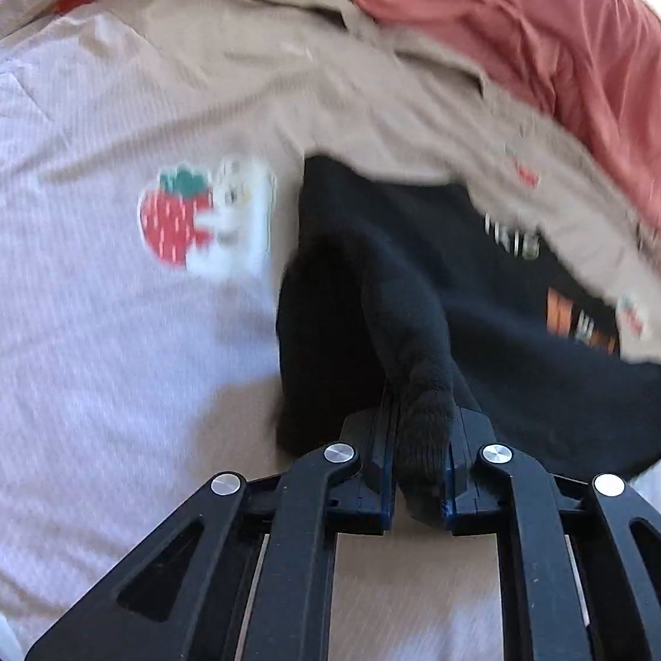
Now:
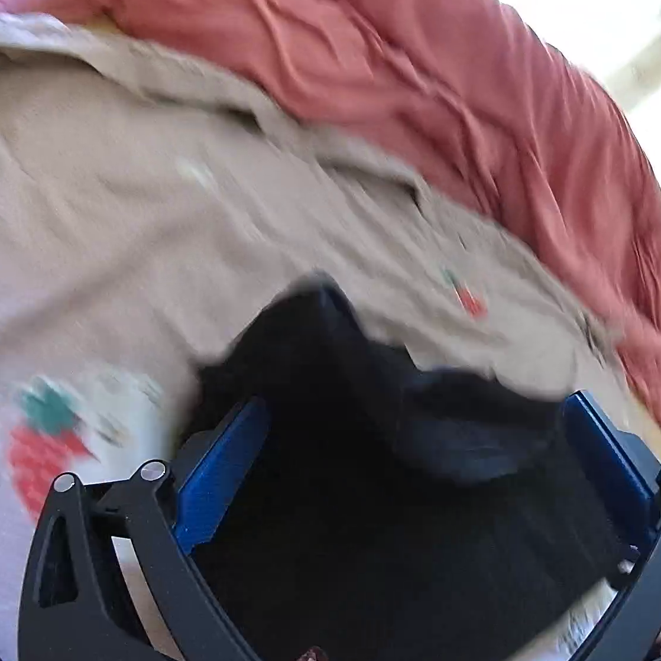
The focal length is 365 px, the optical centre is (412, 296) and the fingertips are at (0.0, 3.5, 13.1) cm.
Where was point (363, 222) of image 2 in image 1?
[434, 99]
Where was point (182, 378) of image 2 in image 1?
[294, 170]
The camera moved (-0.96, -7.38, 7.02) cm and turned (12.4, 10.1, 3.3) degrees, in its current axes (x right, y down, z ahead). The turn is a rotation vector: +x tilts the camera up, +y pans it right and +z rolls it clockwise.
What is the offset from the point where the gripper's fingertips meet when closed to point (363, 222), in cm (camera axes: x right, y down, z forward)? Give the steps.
Same point in image 1: (434, 99)
Lens distortion: too large to triangulate
Depth ≈ 37.0 cm
Right of the camera ≈ -5.0 cm
Down from the camera ≈ -7.7 cm
From the fingertips = (right, down, depth) − fingertips = (-5.0, -7.7, 37.0) − (0.0, 3.5, 13.1) = (-5.0, -11.2, 23.9) cm
If I closed now, would that point be between the fingertips? no
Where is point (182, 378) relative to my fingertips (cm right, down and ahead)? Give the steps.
Same point in image 1: (294, 170)
Lens distortion: too large to triangulate
Depth ≈ 15.6 cm
Right of the camera ≈ -11.7 cm
Down from the camera ≈ 4.2 cm
From the fingertips = (right, down, depth) − fingertips = (-11.7, 4.2, 15.6) − (0.0, 3.5, 13.1) = (-11.7, 0.7, 2.5) cm
If I closed now, would that point be between the fingertips? no
